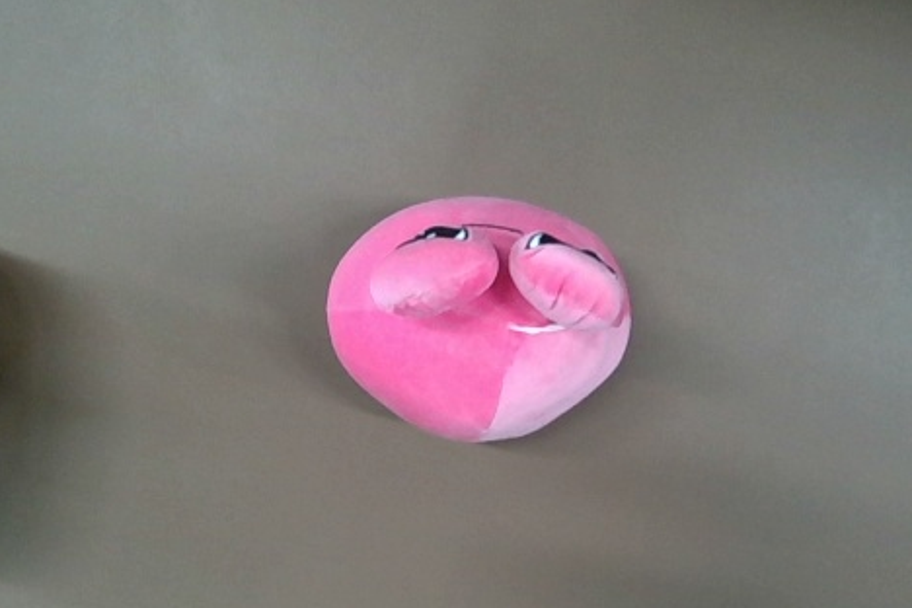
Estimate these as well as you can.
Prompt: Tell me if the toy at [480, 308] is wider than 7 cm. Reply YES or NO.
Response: YES

